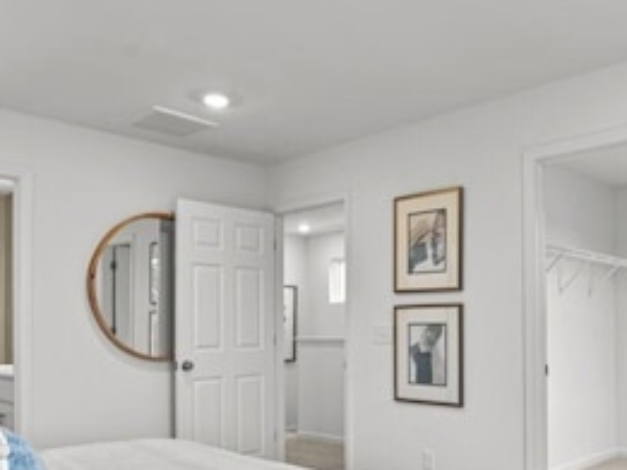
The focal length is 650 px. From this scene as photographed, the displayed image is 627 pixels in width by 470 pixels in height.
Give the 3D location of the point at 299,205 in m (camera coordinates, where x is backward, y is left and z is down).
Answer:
(-5.06, 0.07, -0.20)

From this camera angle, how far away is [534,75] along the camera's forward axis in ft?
11.2

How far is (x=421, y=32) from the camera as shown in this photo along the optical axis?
3012mm

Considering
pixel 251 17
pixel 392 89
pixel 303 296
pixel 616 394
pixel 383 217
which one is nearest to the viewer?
pixel 251 17

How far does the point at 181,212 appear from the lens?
462 cm

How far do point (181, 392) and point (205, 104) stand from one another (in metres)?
1.86

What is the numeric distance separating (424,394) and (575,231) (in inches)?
86.7

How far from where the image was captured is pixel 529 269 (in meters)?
3.47

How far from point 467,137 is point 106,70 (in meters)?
1.96

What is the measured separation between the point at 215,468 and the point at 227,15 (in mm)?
1852

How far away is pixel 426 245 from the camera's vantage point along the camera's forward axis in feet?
13.2

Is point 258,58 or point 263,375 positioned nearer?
point 258,58

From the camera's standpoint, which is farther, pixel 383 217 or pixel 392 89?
pixel 383 217

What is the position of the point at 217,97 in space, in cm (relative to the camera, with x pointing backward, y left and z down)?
(-392, 49, -73)

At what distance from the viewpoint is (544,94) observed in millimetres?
3526

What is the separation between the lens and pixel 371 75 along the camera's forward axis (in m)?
3.52

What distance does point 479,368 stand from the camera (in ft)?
11.9

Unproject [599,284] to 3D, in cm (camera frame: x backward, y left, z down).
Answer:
(-558, -261, 44)

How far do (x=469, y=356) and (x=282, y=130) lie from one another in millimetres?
1916

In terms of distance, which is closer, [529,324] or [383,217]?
[529,324]

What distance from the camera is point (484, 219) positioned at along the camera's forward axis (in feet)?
12.3

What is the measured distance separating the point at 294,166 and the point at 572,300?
2.55 meters

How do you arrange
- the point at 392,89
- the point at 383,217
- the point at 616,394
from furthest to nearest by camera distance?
1. the point at 616,394
2. the point at 383,217
3. the point at 392,89
